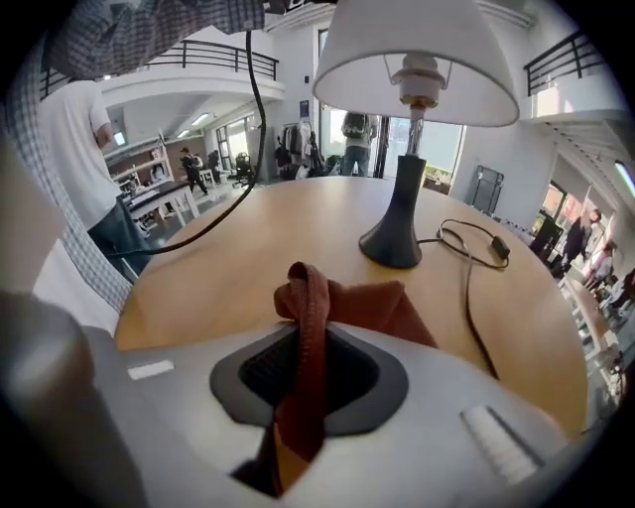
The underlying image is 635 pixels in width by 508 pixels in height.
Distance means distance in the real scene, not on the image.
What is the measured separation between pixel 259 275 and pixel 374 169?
397.2cm

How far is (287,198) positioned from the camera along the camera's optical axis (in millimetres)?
399

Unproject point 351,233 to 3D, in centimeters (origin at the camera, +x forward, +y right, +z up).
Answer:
(25.0, 6.1, 2.7)

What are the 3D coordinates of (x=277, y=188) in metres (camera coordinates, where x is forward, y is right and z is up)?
(0.500, -0.136, 0.218)

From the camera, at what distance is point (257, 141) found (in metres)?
3.742

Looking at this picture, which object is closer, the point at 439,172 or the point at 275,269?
the point at 275,269

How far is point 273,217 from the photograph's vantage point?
1.000 feet

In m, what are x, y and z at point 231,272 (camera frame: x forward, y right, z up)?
(0.179, -0.110, -0.030)

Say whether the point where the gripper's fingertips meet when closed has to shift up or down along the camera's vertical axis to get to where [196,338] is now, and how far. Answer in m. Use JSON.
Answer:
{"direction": "down", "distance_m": 0.033}

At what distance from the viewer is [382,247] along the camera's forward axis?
0.616 ft

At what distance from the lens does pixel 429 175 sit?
2676mm

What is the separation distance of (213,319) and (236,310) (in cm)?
2.6

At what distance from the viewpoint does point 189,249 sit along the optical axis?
220 mm

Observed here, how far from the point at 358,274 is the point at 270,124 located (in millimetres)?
5277

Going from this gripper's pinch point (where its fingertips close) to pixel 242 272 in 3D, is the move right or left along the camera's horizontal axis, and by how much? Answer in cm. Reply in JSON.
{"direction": "left", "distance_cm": 8.7}

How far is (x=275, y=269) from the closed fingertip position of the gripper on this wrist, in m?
0.093

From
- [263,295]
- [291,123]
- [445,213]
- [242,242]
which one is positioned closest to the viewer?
[263,295]

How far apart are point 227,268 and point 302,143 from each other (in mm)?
3962

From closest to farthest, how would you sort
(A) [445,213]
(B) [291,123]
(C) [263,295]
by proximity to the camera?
(C) [263,295], (A) [445,213], (B) [291,123]

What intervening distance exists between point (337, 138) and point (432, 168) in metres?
2.407

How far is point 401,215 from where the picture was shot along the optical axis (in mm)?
170

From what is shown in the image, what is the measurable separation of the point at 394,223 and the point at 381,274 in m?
0.067

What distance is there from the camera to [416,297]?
0.476ft

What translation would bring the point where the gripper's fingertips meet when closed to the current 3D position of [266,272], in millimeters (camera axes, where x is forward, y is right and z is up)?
(73, -55, 24)

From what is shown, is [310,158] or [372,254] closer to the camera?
[372,254]

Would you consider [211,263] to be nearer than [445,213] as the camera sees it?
Yes

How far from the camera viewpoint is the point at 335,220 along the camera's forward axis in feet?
0.943
